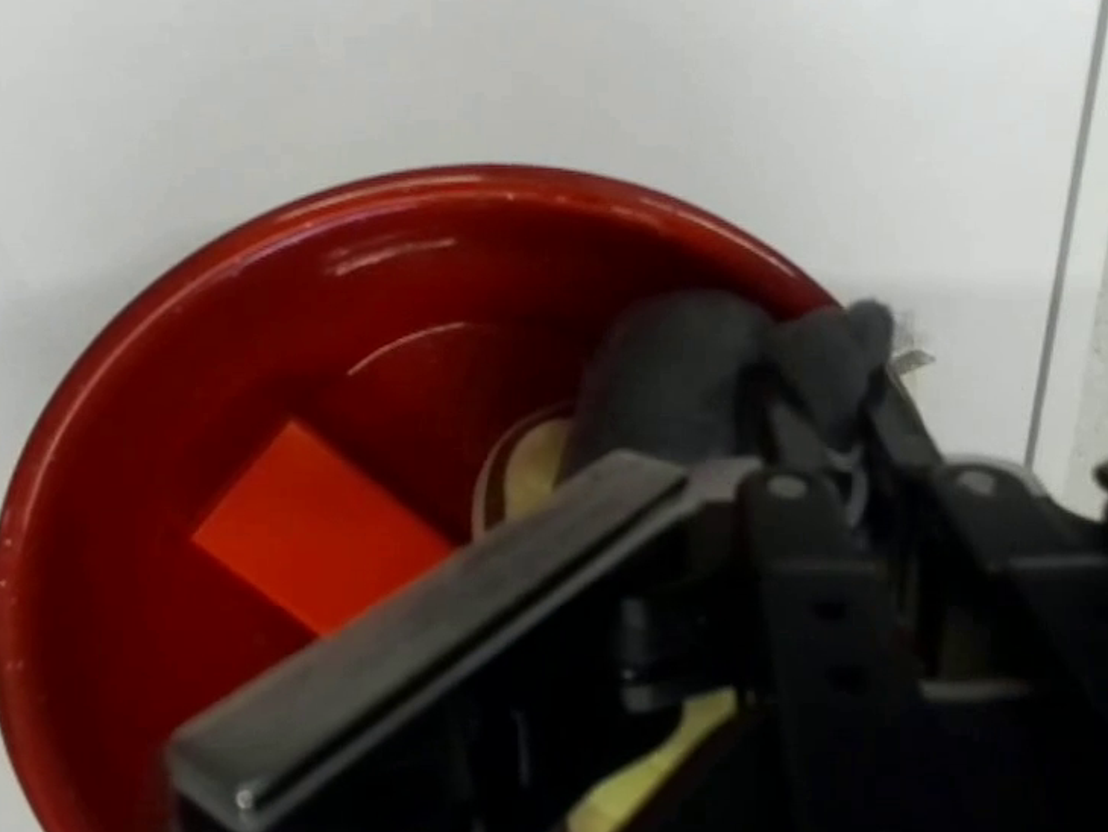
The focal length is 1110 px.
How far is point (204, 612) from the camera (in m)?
0.216
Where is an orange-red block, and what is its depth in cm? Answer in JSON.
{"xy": [325, 526], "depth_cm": 21.3}
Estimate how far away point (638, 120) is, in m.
0.223
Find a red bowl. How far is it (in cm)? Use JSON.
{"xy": [103, 507], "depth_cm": 19.8}
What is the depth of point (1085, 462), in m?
1.254
